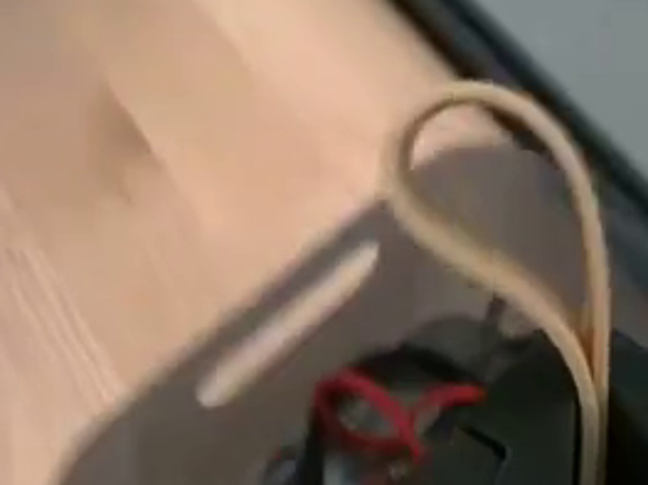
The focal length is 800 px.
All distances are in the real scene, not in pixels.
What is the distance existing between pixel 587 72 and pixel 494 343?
50.48 inches

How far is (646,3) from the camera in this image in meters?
1.49

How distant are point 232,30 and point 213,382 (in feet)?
0.58

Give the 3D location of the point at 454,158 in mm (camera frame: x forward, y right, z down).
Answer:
(197, 33, -21)

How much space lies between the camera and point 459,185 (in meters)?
0.20

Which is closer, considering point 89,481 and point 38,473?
point 89,481

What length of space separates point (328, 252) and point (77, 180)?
13.4 cm

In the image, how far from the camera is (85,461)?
0.541 feet

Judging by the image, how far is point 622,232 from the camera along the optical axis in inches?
7.45

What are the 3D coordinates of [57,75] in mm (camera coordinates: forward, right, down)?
(314, -94, -61)

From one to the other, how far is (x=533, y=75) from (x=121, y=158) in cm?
15.0

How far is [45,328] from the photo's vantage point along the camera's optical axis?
0.27 m

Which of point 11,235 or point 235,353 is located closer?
point 235,353

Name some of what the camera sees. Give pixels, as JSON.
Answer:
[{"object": "tan rubber band", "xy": [553, 308]}, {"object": "red band", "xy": [370, 407]}]

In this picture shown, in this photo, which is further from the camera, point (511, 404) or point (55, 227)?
point (55, 227)

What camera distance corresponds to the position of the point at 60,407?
25.4cm

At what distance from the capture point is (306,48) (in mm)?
320

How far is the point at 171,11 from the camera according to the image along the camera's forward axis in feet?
1.08
